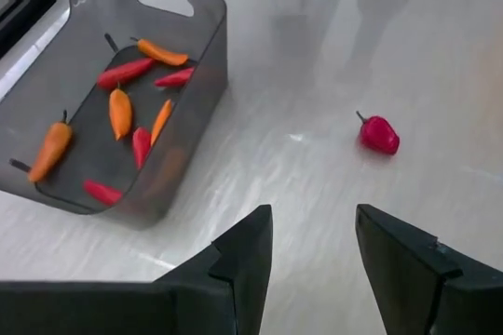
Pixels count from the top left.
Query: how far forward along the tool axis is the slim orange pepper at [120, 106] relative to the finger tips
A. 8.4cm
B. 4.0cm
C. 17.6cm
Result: C
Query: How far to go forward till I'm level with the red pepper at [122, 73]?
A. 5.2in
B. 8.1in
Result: B
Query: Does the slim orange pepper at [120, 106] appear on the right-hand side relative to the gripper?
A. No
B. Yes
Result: A
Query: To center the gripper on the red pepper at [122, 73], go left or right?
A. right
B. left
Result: B
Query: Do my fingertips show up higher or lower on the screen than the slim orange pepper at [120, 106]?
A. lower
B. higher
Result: A
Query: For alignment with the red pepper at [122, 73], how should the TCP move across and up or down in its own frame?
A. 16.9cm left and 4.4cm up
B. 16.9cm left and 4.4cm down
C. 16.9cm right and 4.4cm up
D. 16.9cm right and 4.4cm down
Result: A
